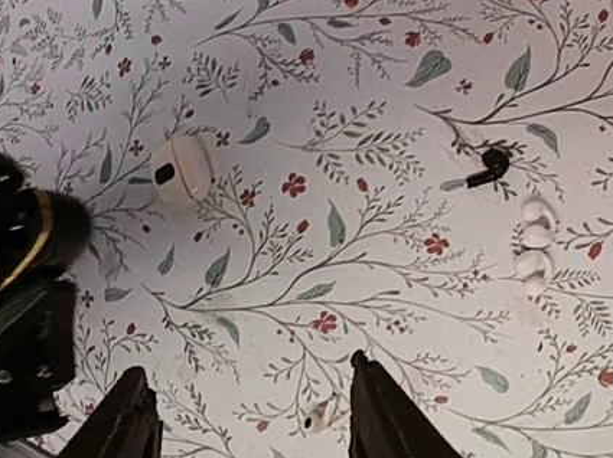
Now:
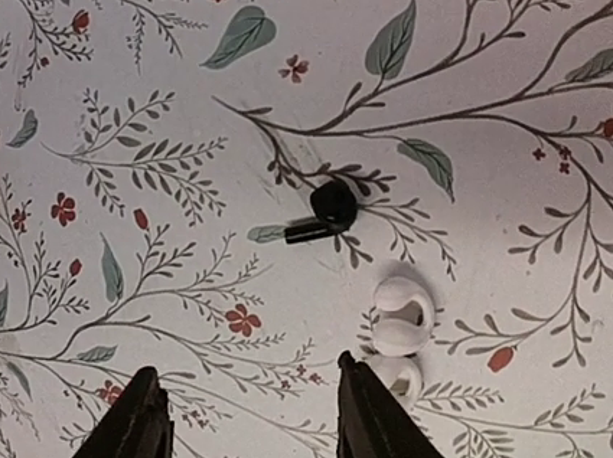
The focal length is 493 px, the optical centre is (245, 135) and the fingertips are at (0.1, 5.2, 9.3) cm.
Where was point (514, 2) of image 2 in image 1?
[582, 47]
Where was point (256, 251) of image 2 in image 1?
[445, 196]
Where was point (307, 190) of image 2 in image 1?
[476, 156]
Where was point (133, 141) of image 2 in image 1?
[356, 134]
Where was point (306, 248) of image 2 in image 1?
[477, 191]
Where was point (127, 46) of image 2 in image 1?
[348, 73]
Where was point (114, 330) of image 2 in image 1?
[334, 269]
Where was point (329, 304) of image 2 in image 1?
[492, 225]
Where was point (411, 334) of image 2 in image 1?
[545, 233]
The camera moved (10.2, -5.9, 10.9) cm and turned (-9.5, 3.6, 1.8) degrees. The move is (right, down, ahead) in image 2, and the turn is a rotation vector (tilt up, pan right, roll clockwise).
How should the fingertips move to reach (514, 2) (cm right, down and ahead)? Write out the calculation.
Same point in image 1: (582, 47)
Lens distortion: too large to triangulate
Depth ≈ 15.4 cm
Right of the camera ≈ 9.6 cm
Down from the camera ≈ -4.8 cm
From the fingertips = (right, down, depth) - fingertips = (9.6, -4.8, 15.4) - (0.1, 5.2, 9.3) = (9.5, -10.0, 6.1) cm
Is that point where the fingertips would close? no
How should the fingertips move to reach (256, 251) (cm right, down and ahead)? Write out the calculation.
Same point in image 1: (445, 196)
Lens distortion: too large to triangulate
Depth ≈ 18.9 cm
Right of the camera ≈ 0.4 cm
Down from the camera ≈ 4.6 cm
From the fingertips = (right, down, depth) - fingertips = (0.4, 4.6, 18.9) - (0.1, 5.2, 9.3) = (0.3, -0.6, 9.6) cm
Is that point where the fingertips would close? no
